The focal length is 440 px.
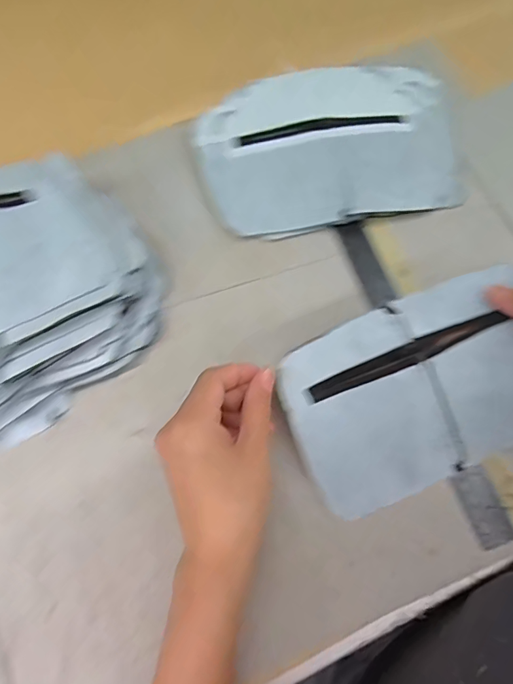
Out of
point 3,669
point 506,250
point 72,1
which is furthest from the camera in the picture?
point 72,1

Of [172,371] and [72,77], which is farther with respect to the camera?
[72,77]

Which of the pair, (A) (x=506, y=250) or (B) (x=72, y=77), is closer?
(A) (x=506, y=250)

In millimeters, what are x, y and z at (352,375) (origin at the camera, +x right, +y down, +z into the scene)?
(72, 25, 327)

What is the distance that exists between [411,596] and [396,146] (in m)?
0.361

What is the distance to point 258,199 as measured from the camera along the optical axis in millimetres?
392

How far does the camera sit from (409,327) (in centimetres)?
32.6

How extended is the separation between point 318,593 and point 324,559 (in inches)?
0.84

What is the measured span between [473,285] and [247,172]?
0.211m

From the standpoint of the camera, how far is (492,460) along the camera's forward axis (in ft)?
1.066

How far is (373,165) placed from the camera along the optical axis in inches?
15.06

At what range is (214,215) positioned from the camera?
0.393 meters

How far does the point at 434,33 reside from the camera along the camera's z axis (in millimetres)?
557

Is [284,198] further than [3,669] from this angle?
Yes

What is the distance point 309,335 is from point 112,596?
0.791 feet

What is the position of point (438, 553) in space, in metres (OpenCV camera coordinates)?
(0.130, 0.151, 0.312)

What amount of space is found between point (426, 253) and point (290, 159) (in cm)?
14.5

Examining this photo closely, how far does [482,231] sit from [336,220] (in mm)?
130

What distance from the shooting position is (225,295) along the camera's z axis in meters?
0.373

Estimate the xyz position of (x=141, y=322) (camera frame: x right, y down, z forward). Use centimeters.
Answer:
(-9.1, -1.6, 34.4)

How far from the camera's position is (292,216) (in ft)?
1.273

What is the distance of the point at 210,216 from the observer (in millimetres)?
390

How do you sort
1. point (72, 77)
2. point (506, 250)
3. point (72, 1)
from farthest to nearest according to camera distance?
point (72, 77), point (72, 1), point (506, 250)
